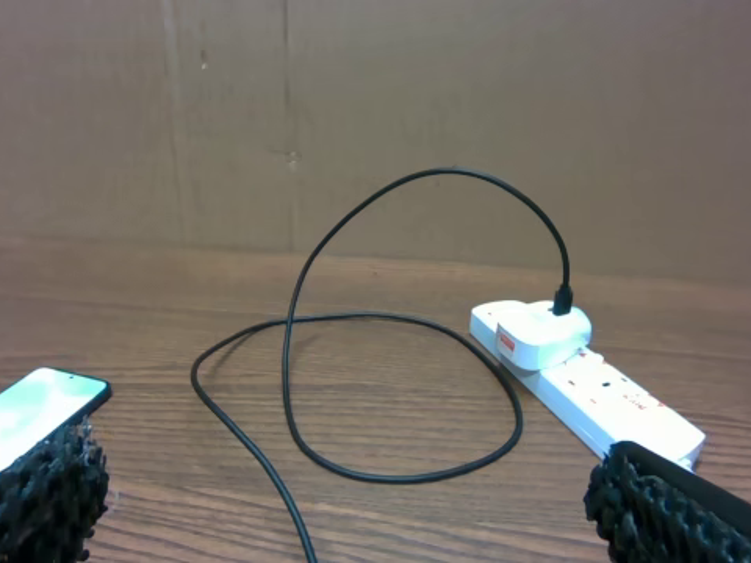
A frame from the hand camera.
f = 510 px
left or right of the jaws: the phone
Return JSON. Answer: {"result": "left"}
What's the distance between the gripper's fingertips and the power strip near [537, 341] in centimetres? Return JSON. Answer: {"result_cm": 31.0}
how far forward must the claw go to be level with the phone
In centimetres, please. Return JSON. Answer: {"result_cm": 23.3}
